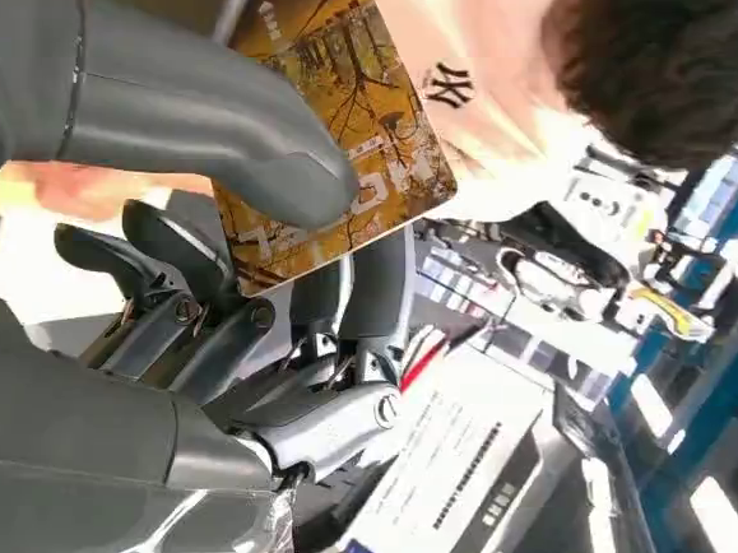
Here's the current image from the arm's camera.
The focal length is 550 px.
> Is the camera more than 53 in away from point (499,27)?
No
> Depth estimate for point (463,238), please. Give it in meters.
Approx. 1.814 m
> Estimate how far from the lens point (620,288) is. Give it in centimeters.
Approx. 180.0 cm
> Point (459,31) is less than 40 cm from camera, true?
No
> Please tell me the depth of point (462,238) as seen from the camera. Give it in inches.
Approx. 71.6 in
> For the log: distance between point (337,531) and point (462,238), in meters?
Approx. 1.031 m
